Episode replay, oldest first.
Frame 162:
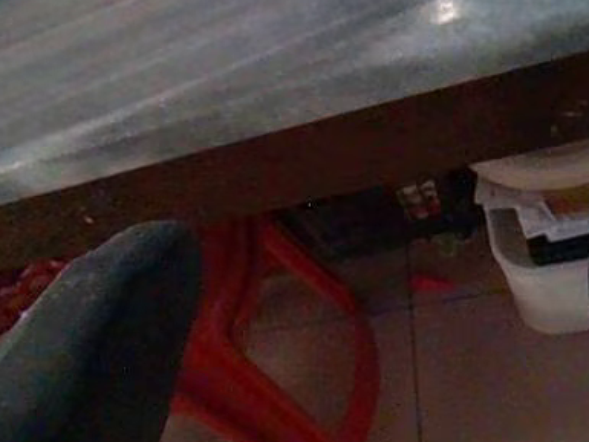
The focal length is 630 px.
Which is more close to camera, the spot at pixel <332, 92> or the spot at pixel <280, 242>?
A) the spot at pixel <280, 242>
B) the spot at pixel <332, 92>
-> B)
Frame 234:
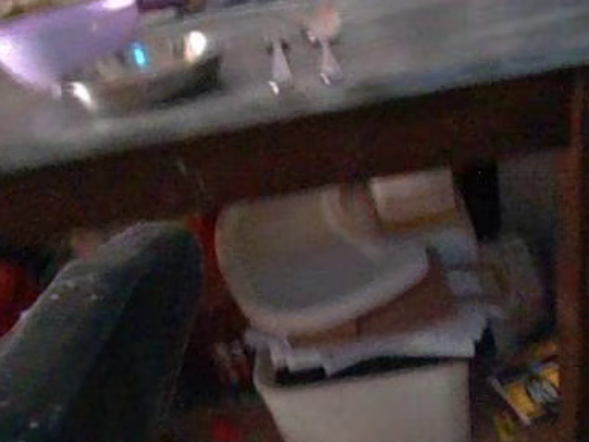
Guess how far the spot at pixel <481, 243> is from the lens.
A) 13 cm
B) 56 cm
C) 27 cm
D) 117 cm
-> D)
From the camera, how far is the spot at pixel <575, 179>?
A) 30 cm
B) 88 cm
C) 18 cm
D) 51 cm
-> D)
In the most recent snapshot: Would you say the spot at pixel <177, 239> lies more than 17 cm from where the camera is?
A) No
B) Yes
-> A)
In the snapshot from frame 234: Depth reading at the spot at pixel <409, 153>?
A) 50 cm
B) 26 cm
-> A)
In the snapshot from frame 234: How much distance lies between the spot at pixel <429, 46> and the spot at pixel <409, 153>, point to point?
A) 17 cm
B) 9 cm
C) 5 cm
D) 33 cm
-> B)
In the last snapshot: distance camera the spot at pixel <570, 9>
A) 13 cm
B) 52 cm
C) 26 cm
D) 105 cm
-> B)
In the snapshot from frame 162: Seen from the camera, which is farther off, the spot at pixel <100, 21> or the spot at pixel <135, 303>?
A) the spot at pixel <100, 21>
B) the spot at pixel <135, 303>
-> A)
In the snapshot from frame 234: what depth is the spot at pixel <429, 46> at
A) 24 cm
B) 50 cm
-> B)
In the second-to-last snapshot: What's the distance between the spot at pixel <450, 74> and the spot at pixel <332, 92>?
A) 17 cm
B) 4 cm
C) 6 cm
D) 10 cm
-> B)
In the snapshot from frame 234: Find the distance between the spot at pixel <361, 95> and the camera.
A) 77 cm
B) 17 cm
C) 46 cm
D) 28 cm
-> C)
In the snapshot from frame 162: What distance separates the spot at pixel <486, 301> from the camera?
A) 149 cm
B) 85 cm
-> B)
